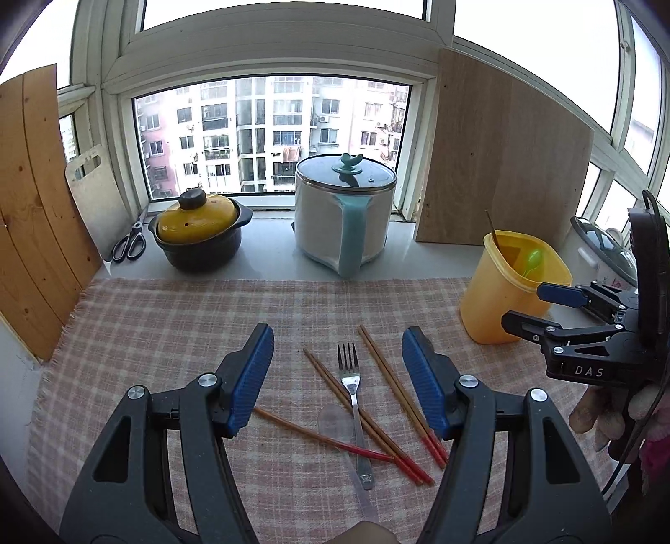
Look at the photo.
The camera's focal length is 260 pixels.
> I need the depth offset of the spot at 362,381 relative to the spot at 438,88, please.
-78 millimetres
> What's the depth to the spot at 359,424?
242 millimetres
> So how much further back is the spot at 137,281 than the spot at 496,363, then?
55 millimetres
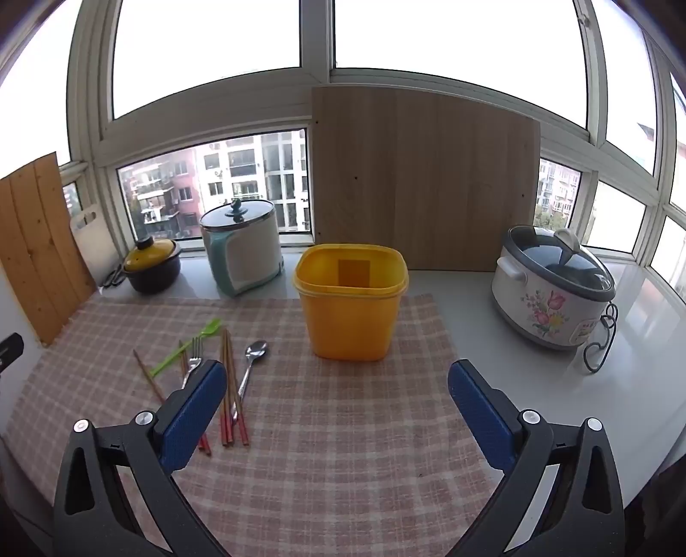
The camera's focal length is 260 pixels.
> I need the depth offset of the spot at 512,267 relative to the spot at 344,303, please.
63 millimetres
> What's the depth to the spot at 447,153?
478 millimetres
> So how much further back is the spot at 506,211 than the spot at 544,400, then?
235 millimetres
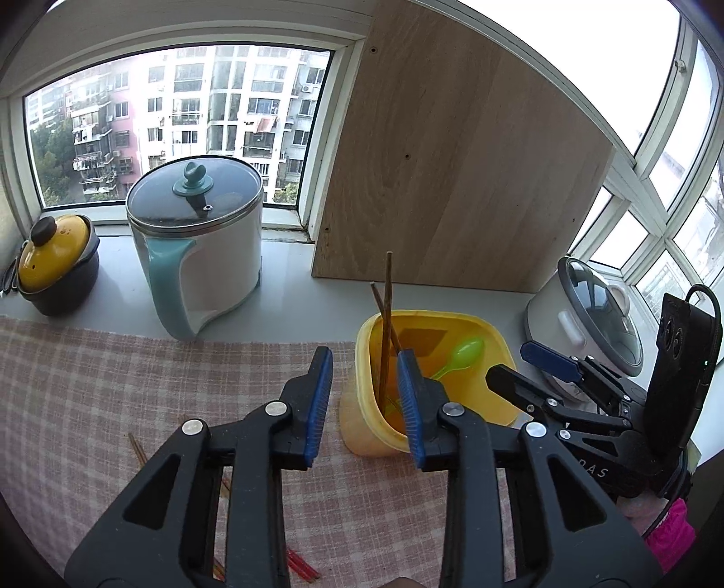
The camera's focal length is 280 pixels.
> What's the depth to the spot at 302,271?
424 millimetres
